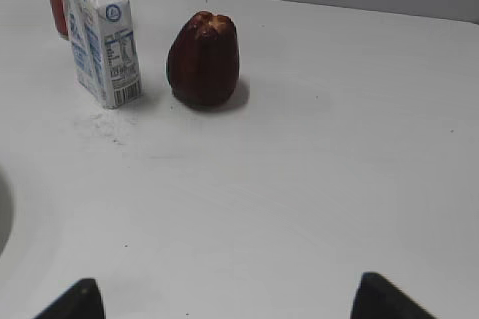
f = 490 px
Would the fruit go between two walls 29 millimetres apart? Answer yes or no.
no
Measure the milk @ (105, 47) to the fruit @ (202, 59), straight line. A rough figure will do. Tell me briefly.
88 millimetres or so.
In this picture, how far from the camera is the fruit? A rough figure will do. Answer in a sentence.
It's about 461 millimetres away.
